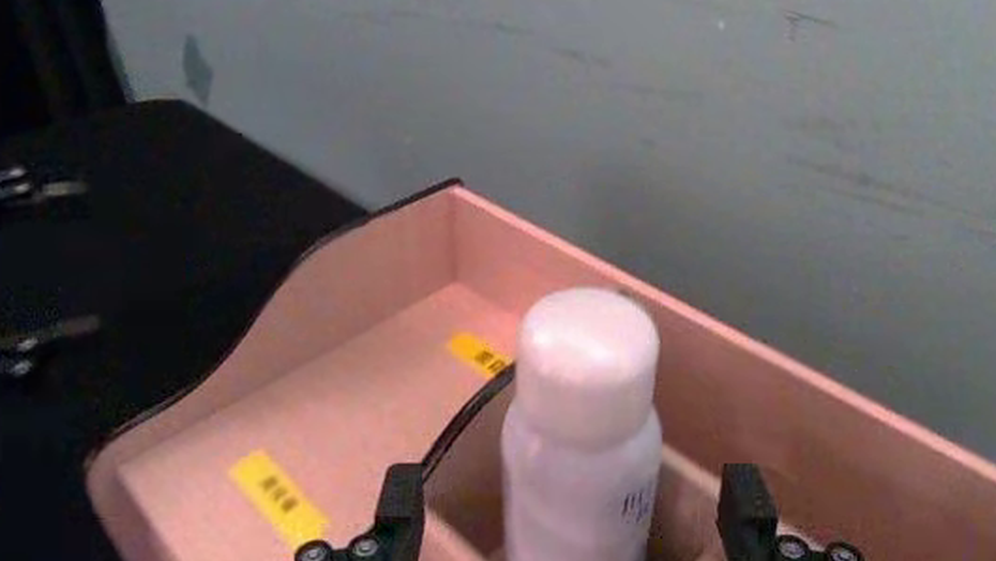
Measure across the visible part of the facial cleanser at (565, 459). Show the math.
Physical span ≈ 4.3 cm
Endpoints: (501, 459), (661, 459)
Span in the image = 661 − 501 = 160 px
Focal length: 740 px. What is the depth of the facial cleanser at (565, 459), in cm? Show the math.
Depth = focal length × physical span / span in the image = 740 × 4.3 / 160 = 19.9 cm
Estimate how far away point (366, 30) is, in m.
0.506
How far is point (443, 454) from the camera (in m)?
0.242
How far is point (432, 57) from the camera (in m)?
0.468
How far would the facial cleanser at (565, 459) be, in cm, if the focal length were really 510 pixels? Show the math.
Depth = focal length × physical span / span in the image = 510 × 4.3 / 160 = 13.7 cm
